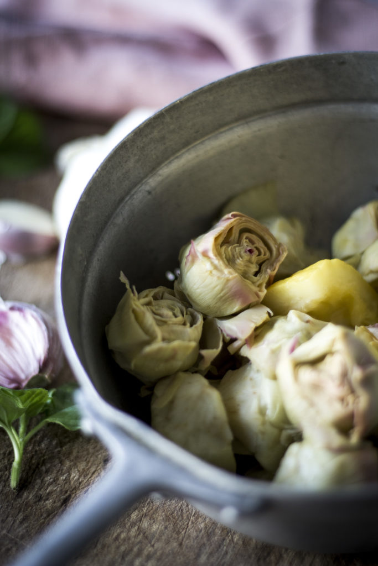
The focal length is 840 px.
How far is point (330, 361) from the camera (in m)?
0.307
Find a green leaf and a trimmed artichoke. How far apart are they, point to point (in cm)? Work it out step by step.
Green leaf: at (63, 408), depth ≈ 38.9 cm
Trimmed artichoke: at (154, 333), depth ≈ 33.3 cm
Offset across the image ≈ 5.8 cm
Depth offset = 38.9 − 33.3 = 5.6 cm
Distance = √(offset across the image² + depth offset²) = √(5.8² + 5.6²) = 8.1 cm
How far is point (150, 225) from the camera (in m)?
0.388
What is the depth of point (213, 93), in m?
0.378
